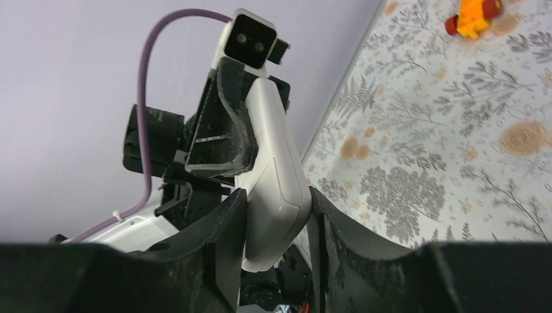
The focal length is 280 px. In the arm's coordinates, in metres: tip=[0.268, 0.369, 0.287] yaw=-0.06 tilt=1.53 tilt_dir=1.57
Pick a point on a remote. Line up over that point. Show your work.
Remote: pixel (277, 163)
Going straight down, the gripper lands at: (527, 268)
Error right in the picture ≈ 0.022 m (measured parallel to the ground, though from here the point appears left of the landing spot)
Error up in the picture ≈ 0.002 m
Picture right, in the arm's axes = (cos(yaw), sin(yaw)) = (cos(-0.06), sin(-0.06)) = (0.998, -0.060)
Picture up, in the arm's axes = (-sin(yaw), cos(yaw)) = (0.060, 0.998)
Move = error right × picture right + error up × picture up = 0.022 × (0.998, -0.060) + 0.002 × (0.060, 0.998) = (0.022, 0.001) m
Target = tip + move = (0.268, 0.369) + (0.022, 0.001) = (0.290, 0.370) m
Length of the move = √(0.022² + 0.001²) = 0.022 m
Lined up to begin with (within 0.02 m)? 0.022 ≥ 0.02, so no
